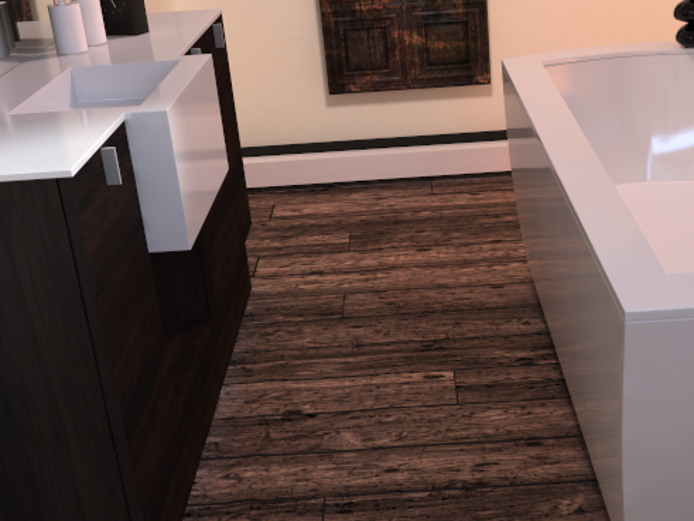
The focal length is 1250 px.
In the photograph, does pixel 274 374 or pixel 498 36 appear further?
pixel 498 36

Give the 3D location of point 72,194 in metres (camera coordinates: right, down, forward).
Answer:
(-0.41, -0.10, 1.92)

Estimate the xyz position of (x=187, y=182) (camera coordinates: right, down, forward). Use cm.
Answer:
(-30, -15, 242)

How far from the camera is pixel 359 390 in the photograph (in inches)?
123

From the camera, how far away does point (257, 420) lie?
3017 mm

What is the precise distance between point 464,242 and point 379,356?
986 millimetres

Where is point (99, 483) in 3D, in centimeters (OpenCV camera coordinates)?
(-42, 38, 212)

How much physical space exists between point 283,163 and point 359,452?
2.32 m

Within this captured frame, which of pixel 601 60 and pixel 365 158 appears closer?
pixel 601 60

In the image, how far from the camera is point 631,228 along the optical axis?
2.06 m

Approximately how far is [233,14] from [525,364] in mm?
2379

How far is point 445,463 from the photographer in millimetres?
2723

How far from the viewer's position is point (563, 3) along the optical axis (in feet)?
16.3

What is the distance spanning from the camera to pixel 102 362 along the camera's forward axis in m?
2.03

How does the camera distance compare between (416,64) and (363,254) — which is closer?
(363,254)

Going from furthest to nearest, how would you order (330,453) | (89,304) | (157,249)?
1. (330,453)
2. (157,249)
3. (89,304)

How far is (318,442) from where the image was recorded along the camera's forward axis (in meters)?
2.87

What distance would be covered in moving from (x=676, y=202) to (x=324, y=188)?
73.3 inches

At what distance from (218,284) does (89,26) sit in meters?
0.69

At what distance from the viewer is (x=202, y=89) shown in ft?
8.87

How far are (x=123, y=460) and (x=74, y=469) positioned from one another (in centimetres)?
9

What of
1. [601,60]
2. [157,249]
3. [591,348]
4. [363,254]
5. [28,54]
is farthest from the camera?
[363,254]

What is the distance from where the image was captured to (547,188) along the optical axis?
2.63 meters
